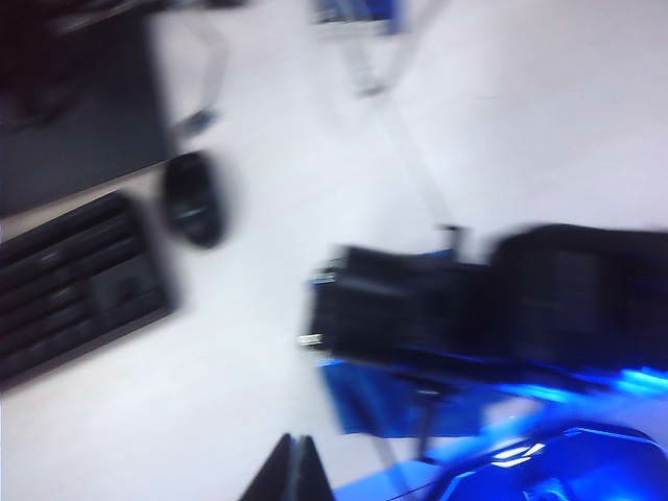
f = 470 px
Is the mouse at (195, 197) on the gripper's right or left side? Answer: Left.
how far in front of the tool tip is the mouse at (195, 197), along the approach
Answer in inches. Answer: Approx. 14.7 in.
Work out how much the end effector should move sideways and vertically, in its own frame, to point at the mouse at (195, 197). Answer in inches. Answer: Left: 5.6 in, down: 4.0 in.
